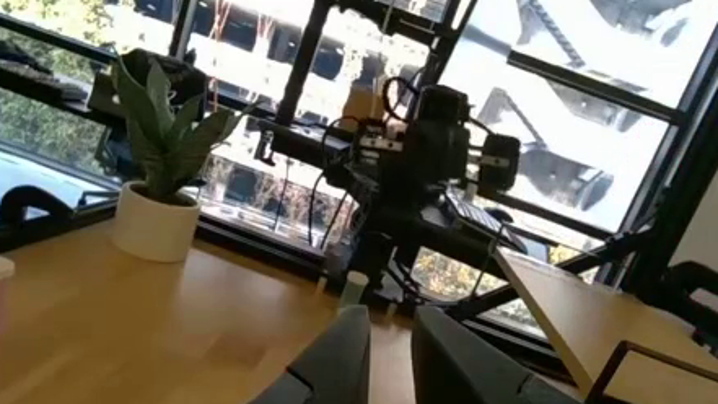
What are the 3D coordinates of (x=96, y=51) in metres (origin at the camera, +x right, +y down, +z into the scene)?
(-1.105, -0.632, 2.231)

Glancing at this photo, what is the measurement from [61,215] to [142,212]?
0.325ft

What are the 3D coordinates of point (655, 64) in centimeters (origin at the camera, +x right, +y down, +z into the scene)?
(94.7, -43.7, 173.7)

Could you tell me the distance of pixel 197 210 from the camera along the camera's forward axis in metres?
0.671

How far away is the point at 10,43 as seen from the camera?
7.559 ft

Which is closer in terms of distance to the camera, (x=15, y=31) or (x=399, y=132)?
(x=399, y=132)

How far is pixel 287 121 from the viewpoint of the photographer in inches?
54.41

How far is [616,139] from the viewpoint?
1787mm

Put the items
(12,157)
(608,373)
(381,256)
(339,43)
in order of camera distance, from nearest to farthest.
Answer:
1. (608,373)
2. (381,256)
3. (339,43)
4. (12,157)

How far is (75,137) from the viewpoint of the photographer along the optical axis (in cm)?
284.0

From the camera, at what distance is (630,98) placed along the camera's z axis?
176.7cm

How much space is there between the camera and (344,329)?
9.0 cm

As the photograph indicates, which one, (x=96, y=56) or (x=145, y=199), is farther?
(x=96, y=56)

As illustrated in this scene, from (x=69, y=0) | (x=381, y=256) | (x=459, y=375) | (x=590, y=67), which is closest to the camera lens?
(x=459, y=375)

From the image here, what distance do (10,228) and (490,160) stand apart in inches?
20.84

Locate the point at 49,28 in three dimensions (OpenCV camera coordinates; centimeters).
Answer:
(-131.5, -73.4, 224.6)

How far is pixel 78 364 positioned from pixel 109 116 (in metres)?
1.818

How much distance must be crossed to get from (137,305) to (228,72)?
1.493 metres

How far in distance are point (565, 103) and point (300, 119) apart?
0.928 meters

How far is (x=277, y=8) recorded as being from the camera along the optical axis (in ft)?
5.908

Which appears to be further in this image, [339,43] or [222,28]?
[222,28]

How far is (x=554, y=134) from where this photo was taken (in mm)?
1817

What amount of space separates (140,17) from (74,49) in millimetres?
366
